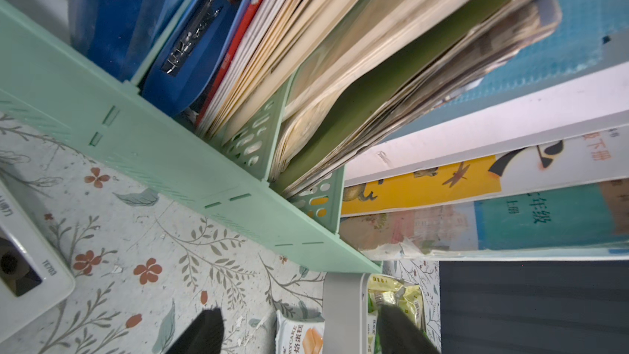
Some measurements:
The lateral offset of the mint green file organiser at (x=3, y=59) from the gripper fingertips is 12cm left.
The forward distance from the fingertips along the gripper's axis to the mint green file organiser is 5cm.
In the wrist camera image, the vertical offset of the mint green file organiser from the gripper's pointing line is 8cm up.
The horizontal and vertical correction to target the white packet at (x=299, y=334) is 0cm right and 15cm down.
For the fingertips to be even with the white packet at (x=299, y=334), the arm must advance 9cm.
